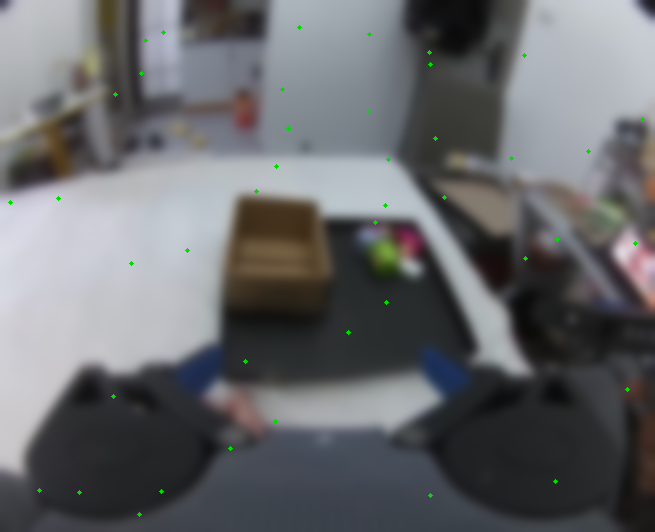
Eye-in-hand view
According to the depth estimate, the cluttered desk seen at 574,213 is 458 mm from the camera.
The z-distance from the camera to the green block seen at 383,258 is 570 mm.
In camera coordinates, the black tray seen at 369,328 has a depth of 509 mm.
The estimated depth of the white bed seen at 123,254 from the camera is 563 mm.
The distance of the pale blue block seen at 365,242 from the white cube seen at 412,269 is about 109 mm.
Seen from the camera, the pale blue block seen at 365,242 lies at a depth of 602 mm.
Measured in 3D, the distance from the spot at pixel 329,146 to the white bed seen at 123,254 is 1670 mm.
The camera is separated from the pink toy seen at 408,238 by 650 mm.
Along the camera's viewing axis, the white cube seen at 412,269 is 595 mm out.
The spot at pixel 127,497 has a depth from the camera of 34 mm.
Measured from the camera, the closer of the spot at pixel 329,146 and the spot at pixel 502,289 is the spot at pixel 502,289.
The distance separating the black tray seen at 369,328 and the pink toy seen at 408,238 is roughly 246 mm.
